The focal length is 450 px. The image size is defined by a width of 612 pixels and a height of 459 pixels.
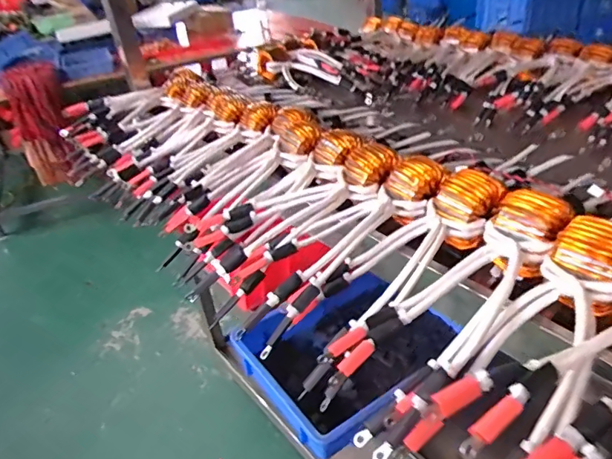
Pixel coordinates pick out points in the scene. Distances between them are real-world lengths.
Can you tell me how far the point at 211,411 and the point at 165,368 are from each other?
24.4cm

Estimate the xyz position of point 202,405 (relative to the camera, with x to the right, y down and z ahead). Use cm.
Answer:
(-32.9, 55.8, 142.8)

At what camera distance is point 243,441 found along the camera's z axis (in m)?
1.303

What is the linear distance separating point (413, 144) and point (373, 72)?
0.457 metres

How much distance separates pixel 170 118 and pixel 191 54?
1813mm

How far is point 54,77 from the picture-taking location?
2019mm

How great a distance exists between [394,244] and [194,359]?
124.0 centimetres

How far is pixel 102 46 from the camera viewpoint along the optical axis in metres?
2.283

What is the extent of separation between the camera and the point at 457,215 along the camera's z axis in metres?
0.501

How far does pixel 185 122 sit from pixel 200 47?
2.034 m

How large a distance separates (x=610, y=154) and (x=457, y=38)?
54.6cm

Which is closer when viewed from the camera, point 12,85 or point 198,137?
point 198,137

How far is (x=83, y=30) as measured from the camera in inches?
87.04

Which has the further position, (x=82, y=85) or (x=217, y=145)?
(x=82, y=85)

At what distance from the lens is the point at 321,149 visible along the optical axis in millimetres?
646

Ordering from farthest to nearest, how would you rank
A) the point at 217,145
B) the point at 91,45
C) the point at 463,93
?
the point at 91,45 > the point at 463,93 > the point at 217,145

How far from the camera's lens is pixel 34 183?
2.332m

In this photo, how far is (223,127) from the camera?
2.560 feet

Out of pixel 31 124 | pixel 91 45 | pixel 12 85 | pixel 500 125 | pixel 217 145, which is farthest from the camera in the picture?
pixel 91 45

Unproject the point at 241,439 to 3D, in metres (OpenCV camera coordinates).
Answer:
(-0.189, 0.611, 1.310)

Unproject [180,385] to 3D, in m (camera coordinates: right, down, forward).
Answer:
(-0.411, 0.511, 1.476)

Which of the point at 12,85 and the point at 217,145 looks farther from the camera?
the point at 12,85

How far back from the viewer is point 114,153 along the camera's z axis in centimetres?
80.7
